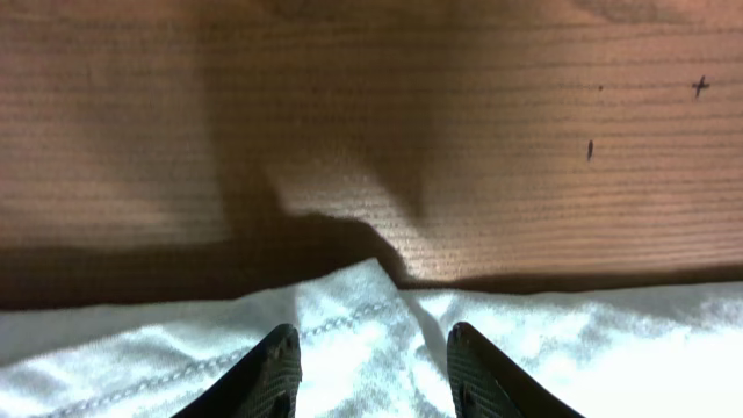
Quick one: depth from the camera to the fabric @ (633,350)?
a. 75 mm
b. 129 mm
b
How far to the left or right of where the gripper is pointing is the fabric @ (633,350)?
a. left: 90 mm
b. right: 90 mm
b
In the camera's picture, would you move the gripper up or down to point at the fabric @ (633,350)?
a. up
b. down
b
